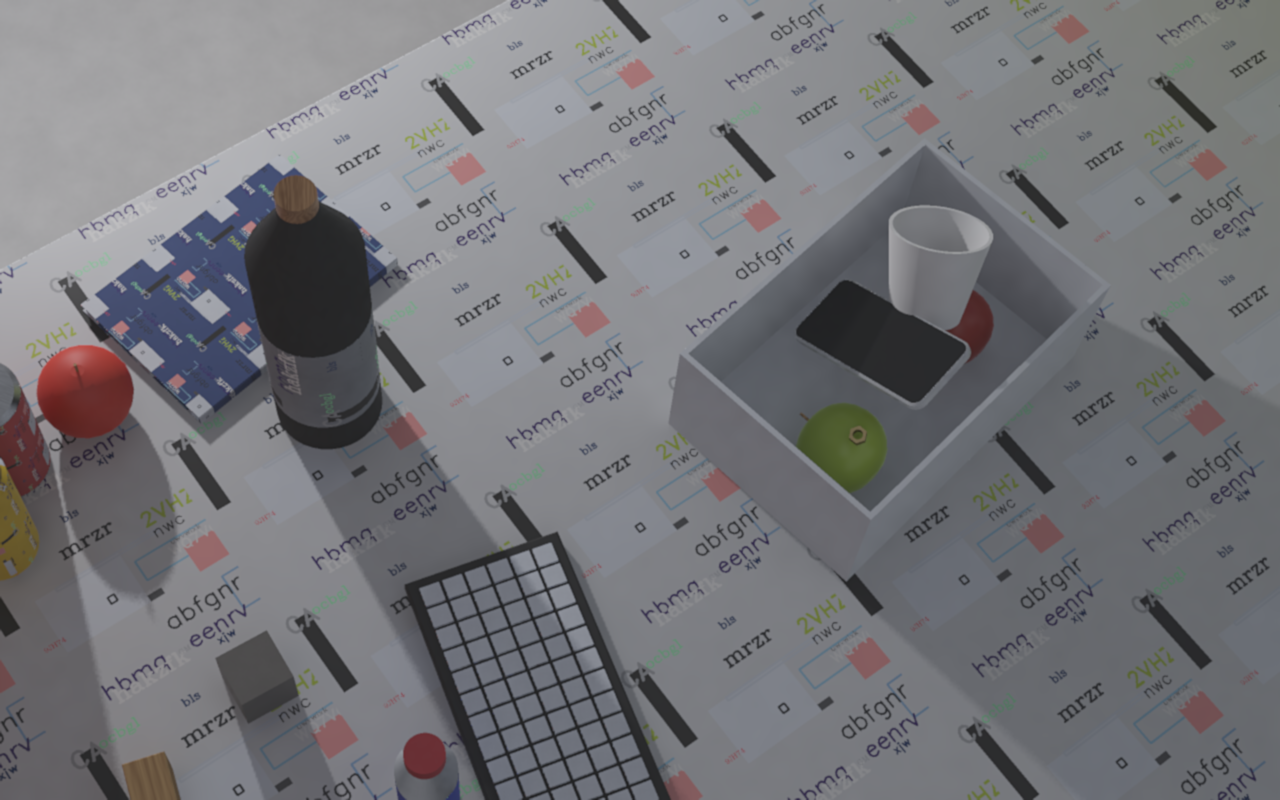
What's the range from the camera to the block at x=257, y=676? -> 148 centimeters
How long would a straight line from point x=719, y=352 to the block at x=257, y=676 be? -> 45 centimeters
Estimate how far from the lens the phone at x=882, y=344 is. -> 159 centimeters
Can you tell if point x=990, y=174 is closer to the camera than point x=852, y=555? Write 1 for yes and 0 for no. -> 0
